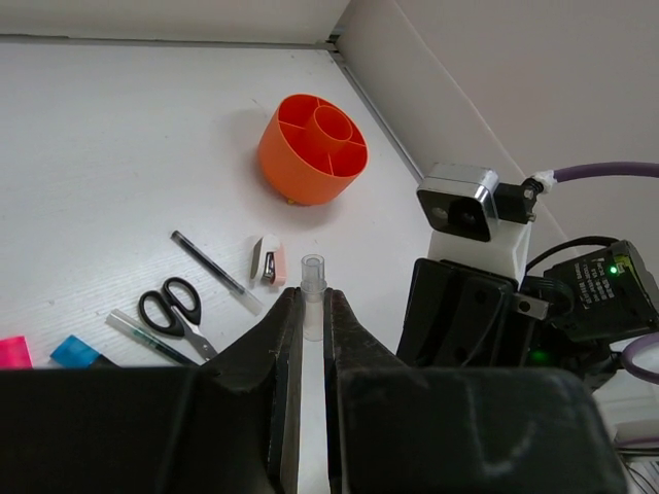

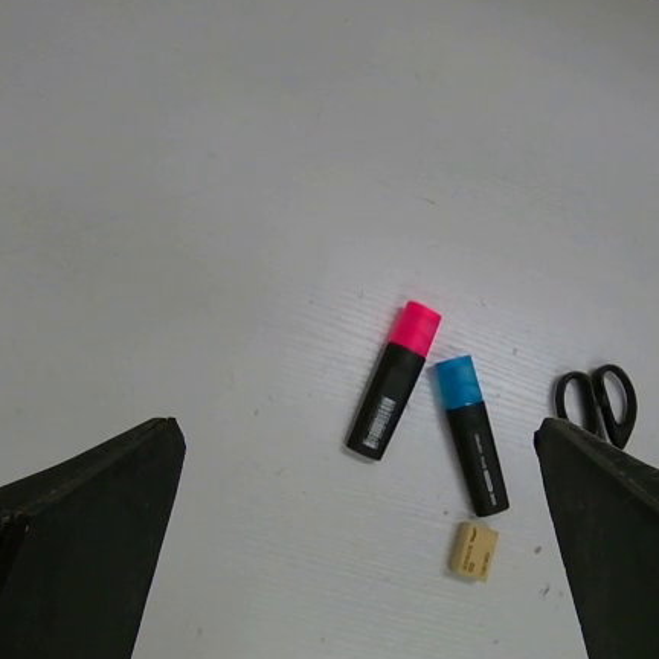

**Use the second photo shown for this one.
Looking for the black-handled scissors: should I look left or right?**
Right.

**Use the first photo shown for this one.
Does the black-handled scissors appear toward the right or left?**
Left.

